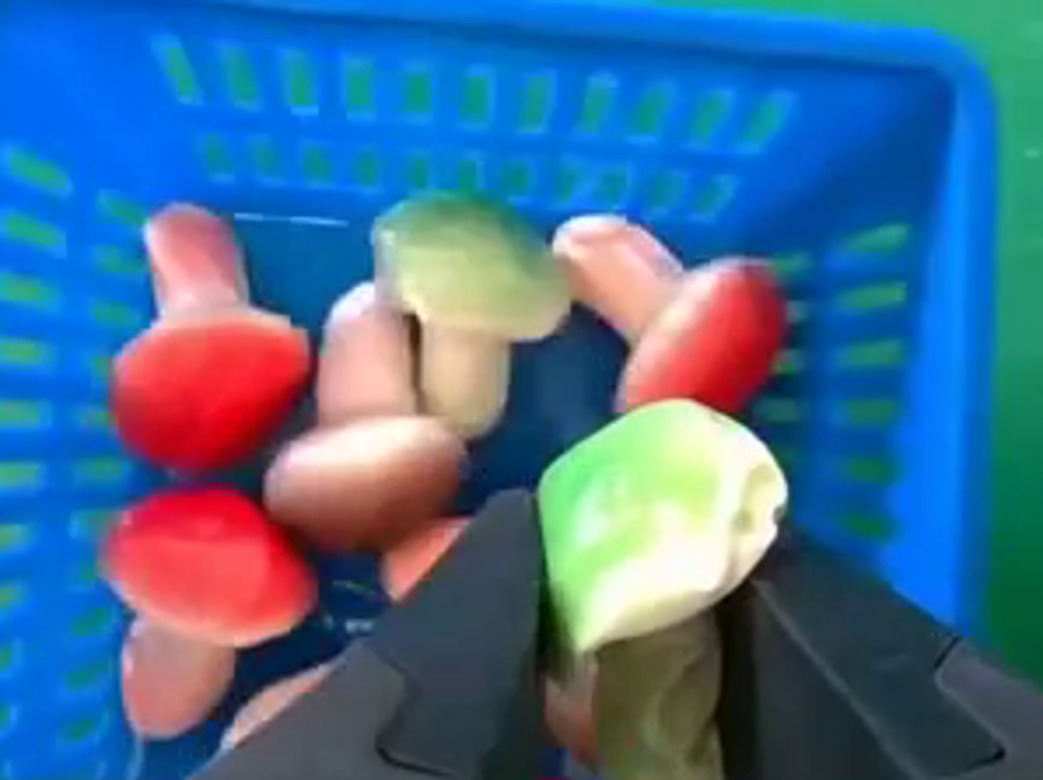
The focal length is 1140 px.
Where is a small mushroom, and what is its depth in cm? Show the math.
Pixel: (467, 271)
Edge pixels: (420, 325), (562, 274)
Apparent span = √((562 − 420)² + (325 − 274)²) = 151 px
Real span ≈ 2.0 cm
Depth = focal length × real span / apparent span = 1140 × 2.0 / 151 = 15.1 cm
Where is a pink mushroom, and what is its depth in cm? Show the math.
Pixel: (204, 386)
Edge pixels: (186, 471), (237, 253)
Apparent span = √((237 − 186)² + (471 − 253)²) = 224 px
Real span ≈ 3.0 cm
Depth = focal length × real span / apparent span = 1140 × 3.0 / 224 = 15.3 cm
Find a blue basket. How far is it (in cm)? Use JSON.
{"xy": [281, 96], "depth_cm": 13.8}
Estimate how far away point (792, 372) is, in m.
0.161
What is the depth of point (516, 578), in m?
0.086
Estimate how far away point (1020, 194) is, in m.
0.186
